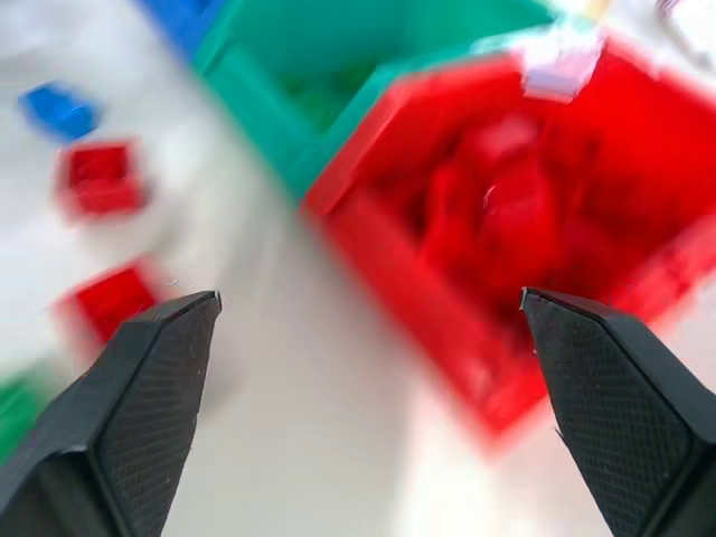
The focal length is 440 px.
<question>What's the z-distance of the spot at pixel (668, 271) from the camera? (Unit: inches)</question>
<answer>Roughly 5.8 inches from the viewpoint.</answer>
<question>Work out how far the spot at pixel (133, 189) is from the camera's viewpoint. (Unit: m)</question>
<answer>Its depth is about 0.212 metres.</answer>
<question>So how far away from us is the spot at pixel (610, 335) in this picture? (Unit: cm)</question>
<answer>The depth is 7.1 centimetres.</answer>
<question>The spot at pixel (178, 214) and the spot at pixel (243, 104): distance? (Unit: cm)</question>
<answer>Somewhere around 6.7 centimetres.</answer>
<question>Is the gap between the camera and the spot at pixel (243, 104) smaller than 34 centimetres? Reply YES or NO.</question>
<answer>YES.</answer>
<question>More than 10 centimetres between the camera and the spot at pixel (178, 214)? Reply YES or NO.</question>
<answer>YES.</answer>
